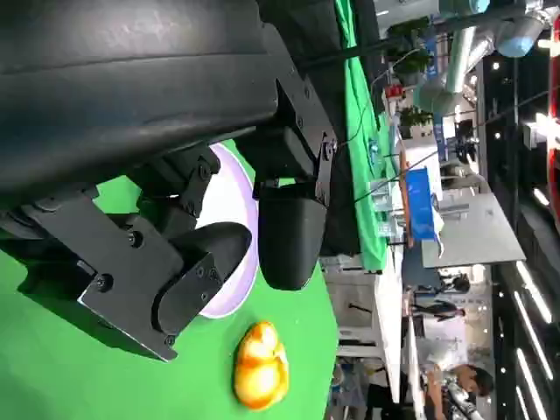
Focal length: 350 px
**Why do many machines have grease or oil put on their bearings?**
Grease or oil reduces friction and wear between the moving parts.

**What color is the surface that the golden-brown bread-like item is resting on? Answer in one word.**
Green

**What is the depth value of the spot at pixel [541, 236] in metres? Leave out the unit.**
4.46

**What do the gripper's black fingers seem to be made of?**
They seem to be made of hard black plastic or metal.

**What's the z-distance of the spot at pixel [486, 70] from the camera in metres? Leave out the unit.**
4.74

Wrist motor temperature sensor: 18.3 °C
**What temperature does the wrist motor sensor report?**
18.3 °C

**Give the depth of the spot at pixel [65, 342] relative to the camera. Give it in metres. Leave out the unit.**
0.23

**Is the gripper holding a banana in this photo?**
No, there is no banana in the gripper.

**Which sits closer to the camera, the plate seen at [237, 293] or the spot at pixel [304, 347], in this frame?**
plate seen at [237, 293]

